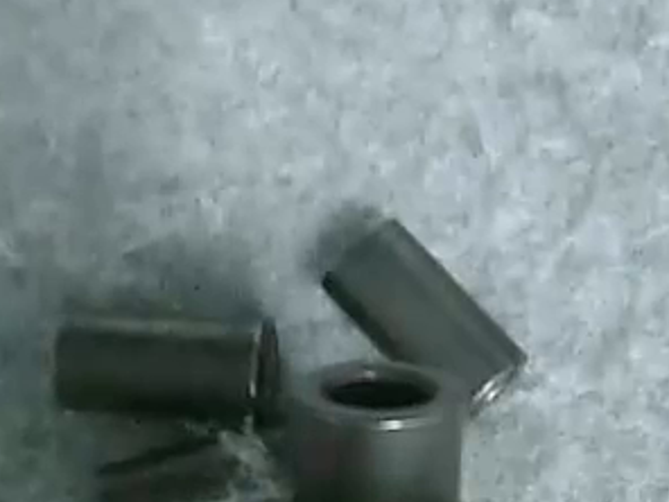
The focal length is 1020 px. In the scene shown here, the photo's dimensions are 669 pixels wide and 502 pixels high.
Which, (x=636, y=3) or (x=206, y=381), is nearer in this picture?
(x=206, y=381)

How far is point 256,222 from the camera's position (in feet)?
0.627

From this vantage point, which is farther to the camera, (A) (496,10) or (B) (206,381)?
(A) (496,10)

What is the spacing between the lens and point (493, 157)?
0.620 feet

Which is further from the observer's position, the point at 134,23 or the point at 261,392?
the point at 134,23

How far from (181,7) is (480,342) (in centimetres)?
9.2

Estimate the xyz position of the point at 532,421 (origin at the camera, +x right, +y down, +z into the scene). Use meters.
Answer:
(0.034, 0.029, 0.172)

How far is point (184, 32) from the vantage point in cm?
20.6

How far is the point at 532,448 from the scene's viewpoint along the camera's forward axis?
171 millimetres

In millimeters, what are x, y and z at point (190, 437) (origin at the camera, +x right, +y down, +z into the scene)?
(-25, 32, 177)

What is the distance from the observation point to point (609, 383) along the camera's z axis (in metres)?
0.173

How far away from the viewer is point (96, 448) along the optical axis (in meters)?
0.181

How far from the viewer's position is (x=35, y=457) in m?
0.182

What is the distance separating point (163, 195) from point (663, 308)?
0.094m

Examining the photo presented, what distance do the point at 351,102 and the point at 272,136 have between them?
16mm

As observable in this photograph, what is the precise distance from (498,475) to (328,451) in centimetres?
7.8

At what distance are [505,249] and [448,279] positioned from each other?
1.7 centimetres

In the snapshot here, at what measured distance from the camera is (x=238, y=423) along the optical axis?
0.170 metres

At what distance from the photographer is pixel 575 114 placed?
0.189 metres

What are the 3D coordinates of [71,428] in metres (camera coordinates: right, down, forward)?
(-0.046, 0.031, 0.183)

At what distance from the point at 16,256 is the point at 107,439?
0.039 m
